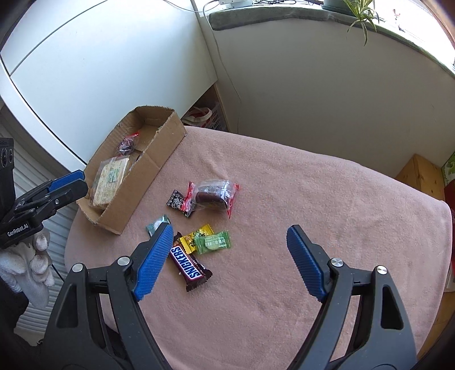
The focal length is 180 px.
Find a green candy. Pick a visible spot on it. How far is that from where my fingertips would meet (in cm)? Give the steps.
Where the fingertips would meet: at (230, 228), depth ≈ 12.9 cm
Green candy: at (207, 243), depth ≈ 21.7 cm
Ahead = object depth − fingertip depth = 21.7 − 12.9 = 8.8 cm
Right of the fingertips ≈ -2.9 cm
Down from the fingertips ≈ 4.6 cm
Distance = √(ahead² + right² + down²) = √(8.8² + (-2.9)² + 4.6²) = 10.3 cm
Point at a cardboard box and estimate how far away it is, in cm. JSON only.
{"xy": [141, 174], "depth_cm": 27.3}
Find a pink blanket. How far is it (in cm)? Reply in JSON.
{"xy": [252, 316], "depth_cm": 16.3}
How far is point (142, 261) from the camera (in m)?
0.07
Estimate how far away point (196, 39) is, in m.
0.50
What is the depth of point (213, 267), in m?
0.21
